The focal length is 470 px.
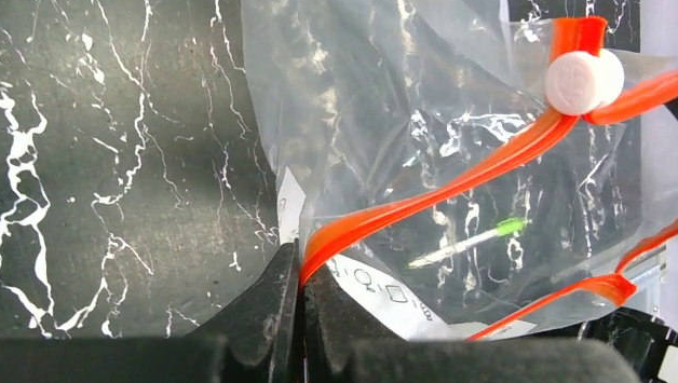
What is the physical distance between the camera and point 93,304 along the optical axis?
304 mm

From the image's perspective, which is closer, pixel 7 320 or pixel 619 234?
pixel 7 320

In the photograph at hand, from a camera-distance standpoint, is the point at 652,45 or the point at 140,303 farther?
the point at 652,45

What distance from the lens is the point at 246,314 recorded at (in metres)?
0.088

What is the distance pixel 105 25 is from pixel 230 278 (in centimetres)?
19.8

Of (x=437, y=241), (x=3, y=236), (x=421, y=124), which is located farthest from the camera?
(x=437, y=241)

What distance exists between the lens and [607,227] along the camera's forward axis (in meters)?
0.649

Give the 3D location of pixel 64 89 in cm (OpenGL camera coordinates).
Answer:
(-17.2, 6.5, -28.1)

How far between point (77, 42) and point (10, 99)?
0.175 feet

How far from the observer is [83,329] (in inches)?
11.88

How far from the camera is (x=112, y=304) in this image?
0.311 m

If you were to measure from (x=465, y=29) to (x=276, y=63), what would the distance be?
19.8 cm

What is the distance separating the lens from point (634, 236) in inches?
27.11

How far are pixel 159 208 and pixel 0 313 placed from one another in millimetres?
116

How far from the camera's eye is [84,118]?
289 mm

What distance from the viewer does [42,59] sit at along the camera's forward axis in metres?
0.272

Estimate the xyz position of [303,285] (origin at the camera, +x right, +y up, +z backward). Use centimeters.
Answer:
(-0.8, -2.2, -10.7)

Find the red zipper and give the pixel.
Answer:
(429, 199)
